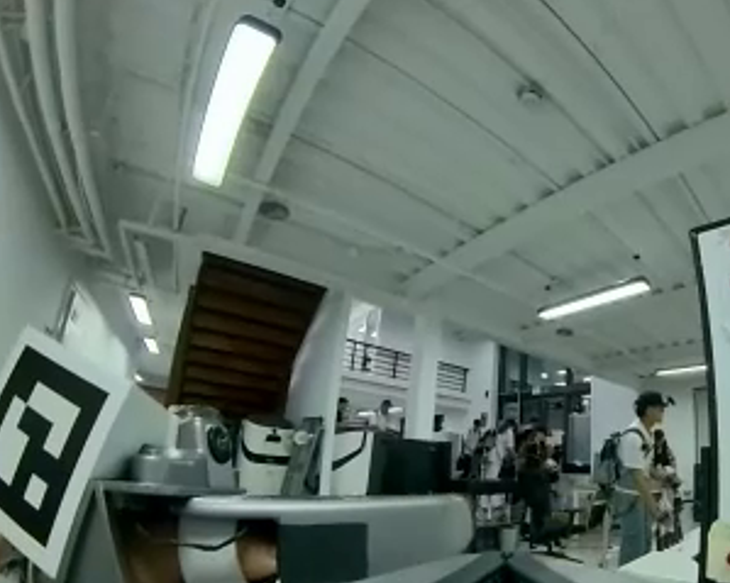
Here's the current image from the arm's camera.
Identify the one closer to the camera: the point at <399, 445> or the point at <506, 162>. the point at <506, 162>
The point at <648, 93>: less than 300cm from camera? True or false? true
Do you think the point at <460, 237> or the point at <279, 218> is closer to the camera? the point at <279, 218>
